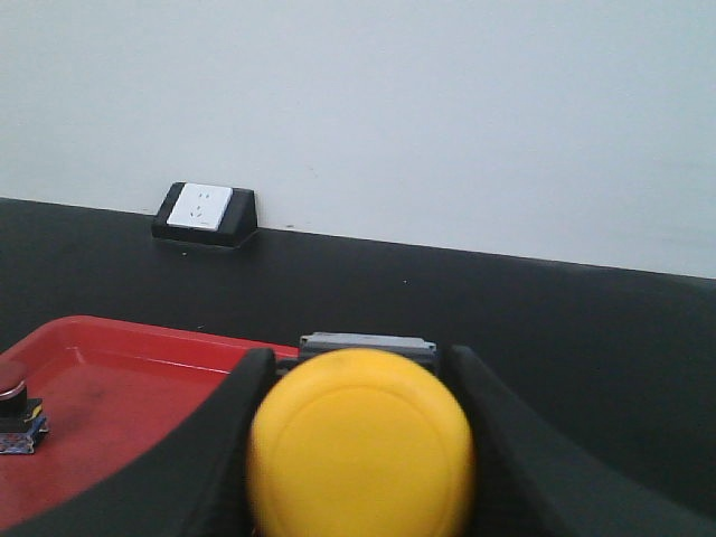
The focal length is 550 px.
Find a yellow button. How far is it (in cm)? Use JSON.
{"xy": [361, 452], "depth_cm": 8.9}
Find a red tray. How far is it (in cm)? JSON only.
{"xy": [118, 383], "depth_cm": 57.8}
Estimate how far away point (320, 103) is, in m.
0.841
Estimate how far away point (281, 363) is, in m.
0.132
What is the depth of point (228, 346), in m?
0.586
